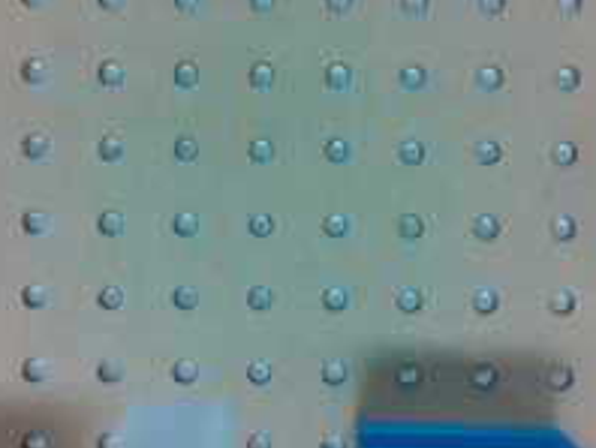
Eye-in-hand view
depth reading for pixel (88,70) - 0.31 m
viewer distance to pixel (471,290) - 0.31 m
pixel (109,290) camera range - 0.31 m
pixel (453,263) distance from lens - 0.31 m
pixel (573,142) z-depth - 0.31 m
